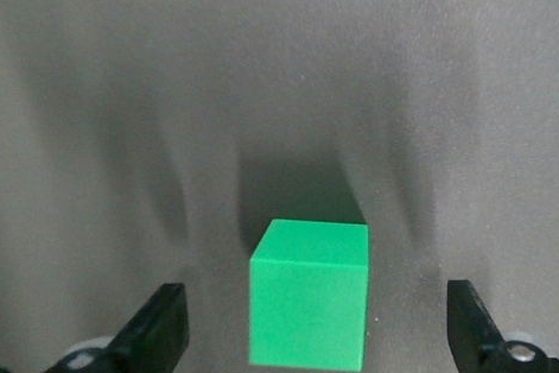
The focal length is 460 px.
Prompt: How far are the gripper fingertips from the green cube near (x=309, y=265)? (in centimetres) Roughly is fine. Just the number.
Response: 4

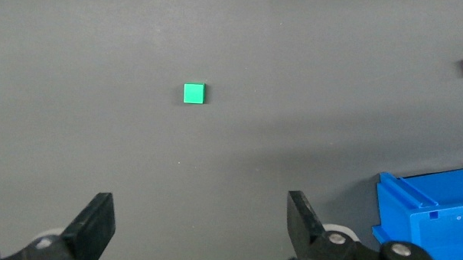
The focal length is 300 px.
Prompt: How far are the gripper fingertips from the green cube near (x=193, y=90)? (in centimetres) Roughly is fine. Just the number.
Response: 41

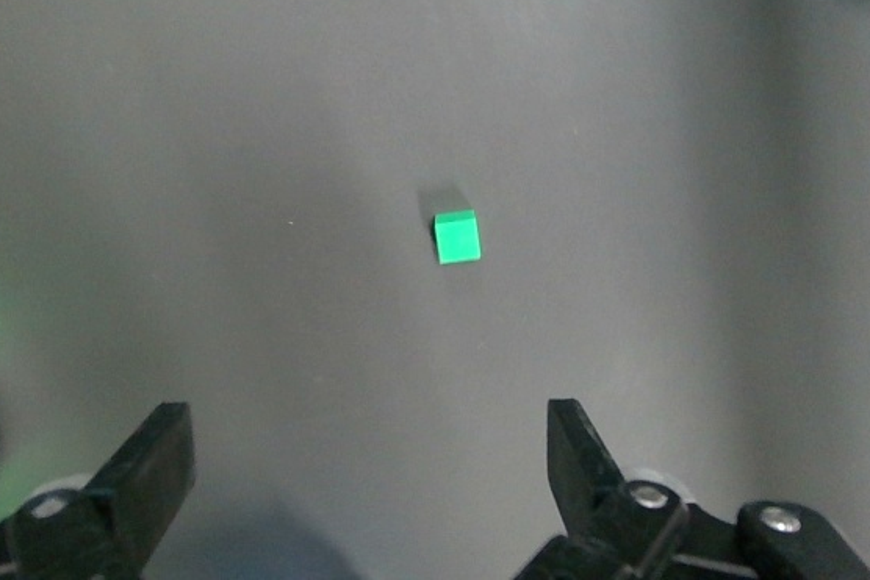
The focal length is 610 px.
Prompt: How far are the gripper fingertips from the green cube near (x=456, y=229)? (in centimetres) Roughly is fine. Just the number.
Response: 38

